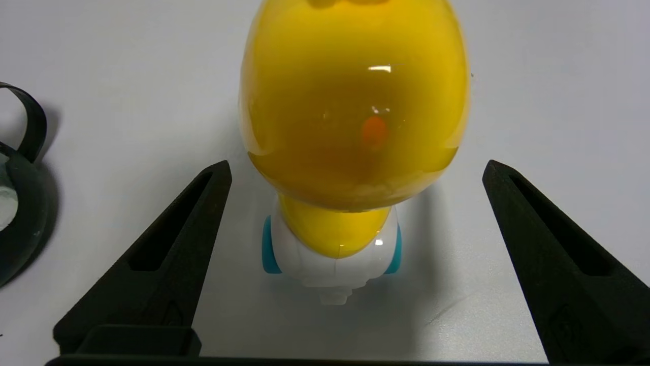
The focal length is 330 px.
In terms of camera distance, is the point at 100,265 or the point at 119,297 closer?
the point at 119,297

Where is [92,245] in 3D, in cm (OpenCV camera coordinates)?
(-10.4, 2.6, 14.5)

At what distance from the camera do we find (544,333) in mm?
87

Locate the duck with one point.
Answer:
(351, 117)

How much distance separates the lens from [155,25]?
19.7 cm

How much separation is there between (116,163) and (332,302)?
12.4cm

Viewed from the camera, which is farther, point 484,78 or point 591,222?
point 484,78

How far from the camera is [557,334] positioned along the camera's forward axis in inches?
3.22

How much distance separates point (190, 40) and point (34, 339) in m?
0.16

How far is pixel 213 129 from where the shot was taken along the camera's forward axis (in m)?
0.17

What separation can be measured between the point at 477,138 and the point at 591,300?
0.401ft

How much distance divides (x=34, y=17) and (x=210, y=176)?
184mm

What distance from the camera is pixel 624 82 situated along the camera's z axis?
0.20m

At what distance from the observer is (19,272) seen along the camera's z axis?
0.14 metres

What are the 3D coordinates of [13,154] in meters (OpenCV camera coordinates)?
(-0.123, -0.013, 0.129)

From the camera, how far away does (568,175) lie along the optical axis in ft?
0.57

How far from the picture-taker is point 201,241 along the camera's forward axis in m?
0.10

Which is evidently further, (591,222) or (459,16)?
(459,16)
